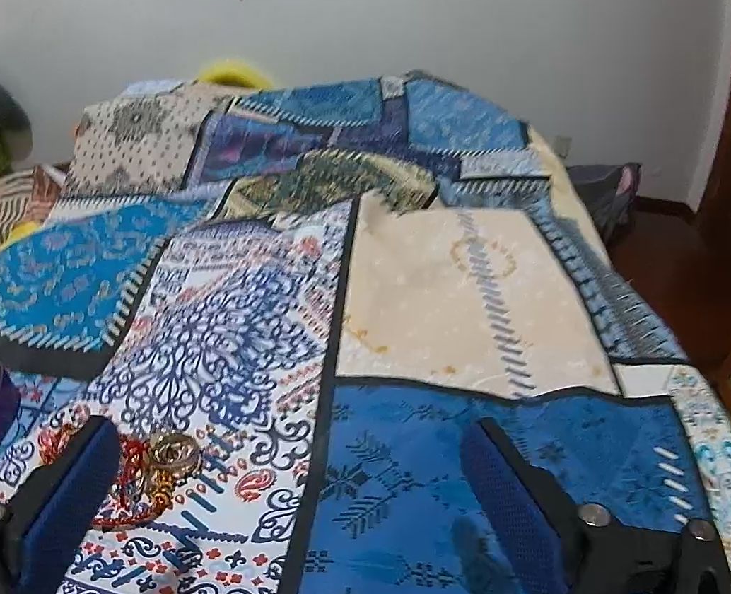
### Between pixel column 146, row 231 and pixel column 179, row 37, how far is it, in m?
1.203

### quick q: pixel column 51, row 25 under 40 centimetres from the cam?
Nope.

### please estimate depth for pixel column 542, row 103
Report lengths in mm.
1425

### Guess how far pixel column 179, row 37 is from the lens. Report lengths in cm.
118.7

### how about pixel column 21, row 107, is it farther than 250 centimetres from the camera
Nope.

